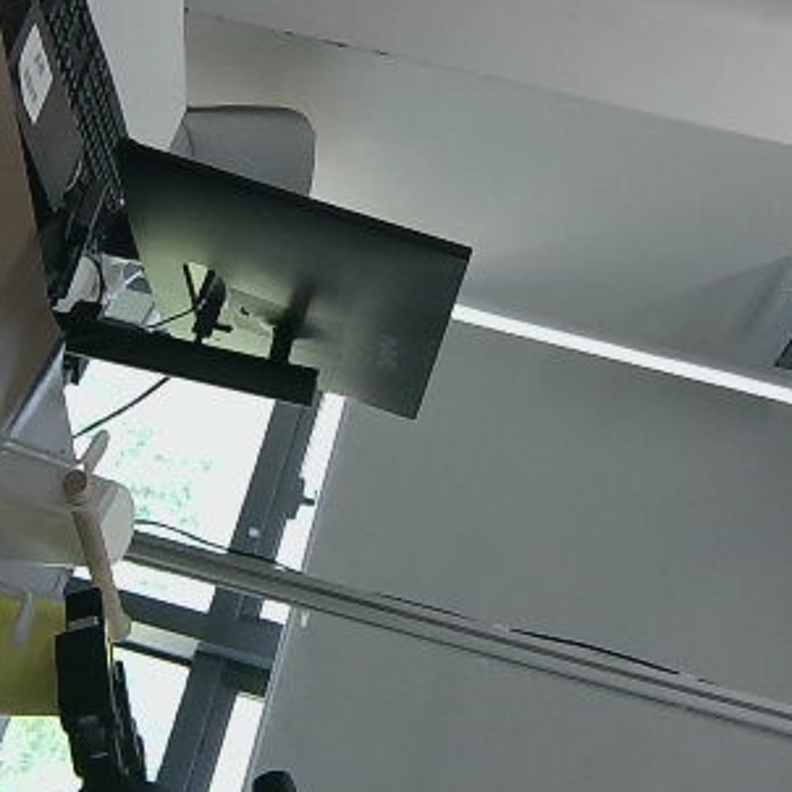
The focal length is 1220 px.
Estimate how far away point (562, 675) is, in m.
1.31
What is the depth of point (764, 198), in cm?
241.5
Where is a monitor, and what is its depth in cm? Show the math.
Pixel: (295, 295)
Endpoints: (137, 255), (438, 347)
Apparent span = sqrt((438 - 137)^2 + (347 - 255)^2) = 315 px
Actual span ≈ 31.2 cm
Distance from the camera = focal length * actual span / apparent span = 1220 * 31.2 / 315 = 120.8 cm
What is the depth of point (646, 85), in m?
2.35
